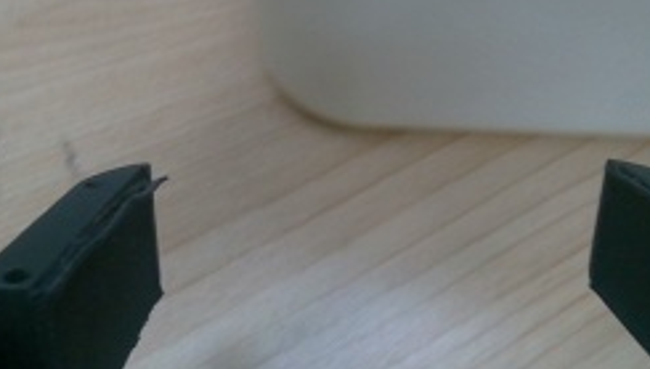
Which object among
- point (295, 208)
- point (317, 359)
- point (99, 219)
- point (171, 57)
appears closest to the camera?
point (99, 219)

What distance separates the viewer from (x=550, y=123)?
0.559ft

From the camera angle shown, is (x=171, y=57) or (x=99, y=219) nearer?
(x=99, y=219)

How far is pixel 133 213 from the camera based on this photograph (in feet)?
0.281

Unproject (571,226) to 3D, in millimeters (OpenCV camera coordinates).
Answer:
(65, 11, 154)

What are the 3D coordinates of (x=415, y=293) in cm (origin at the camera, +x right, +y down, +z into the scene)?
(2.2, 2.7, 14.4)

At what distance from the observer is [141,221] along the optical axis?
88 millimetres

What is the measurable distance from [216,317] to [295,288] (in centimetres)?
2.0

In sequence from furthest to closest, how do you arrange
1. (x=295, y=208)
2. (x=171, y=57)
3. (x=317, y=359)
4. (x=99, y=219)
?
1. (x=171, y=57)
2. (x=295, y=208)
3. (x=317, y=359)
4. (x=99, y=219)

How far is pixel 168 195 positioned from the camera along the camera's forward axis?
0.516 ft

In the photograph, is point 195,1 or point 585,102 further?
point 195,1

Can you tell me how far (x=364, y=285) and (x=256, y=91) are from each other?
7.0 centimetres

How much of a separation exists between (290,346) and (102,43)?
11.7 cm

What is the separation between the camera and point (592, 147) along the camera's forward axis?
167 millimetres

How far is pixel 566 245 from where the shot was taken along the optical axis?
0.151 metres

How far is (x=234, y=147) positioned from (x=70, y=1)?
0.088 m

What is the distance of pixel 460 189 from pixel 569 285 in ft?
0.119

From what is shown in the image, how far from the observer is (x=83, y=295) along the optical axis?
0.233ft

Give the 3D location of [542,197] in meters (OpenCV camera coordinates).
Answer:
(0.059, 0.003, 0.158)

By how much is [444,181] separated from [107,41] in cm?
11.8

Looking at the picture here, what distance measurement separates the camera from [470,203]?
0.515 feet

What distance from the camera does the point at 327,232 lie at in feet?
0.499

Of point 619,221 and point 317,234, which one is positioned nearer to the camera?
point 619,221
